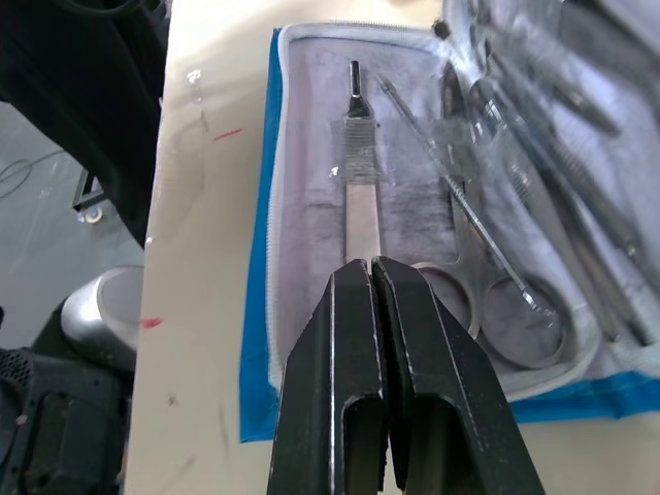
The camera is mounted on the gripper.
**Question:** is pixel x=430, y=63 more distant from the lens than pixel x=442, y=168
Return a boolean.
**Answer:** True

**Question:** is pixel x=556, y=308 more distant from the lens than pixel x=353, y=48
Return a boolean.
**Answer:** False

**Question:** is pixel x=459, y=248 more distant from the lens than pixel x=642, y=227
Return a boolean.
**Answer:** True

**Question:** Give the depth of pixel x=239, y=205 relative to the camera. Measure in mm. Answer in a sentence.
**Answer:** The depth is 181 millimetres.

**Question:** Could you work out the distance between pixel x=642, y=227 and pixel x=239, y=205 in mm? Tell me briefly.
**Answer:** Around 144 millimetres.

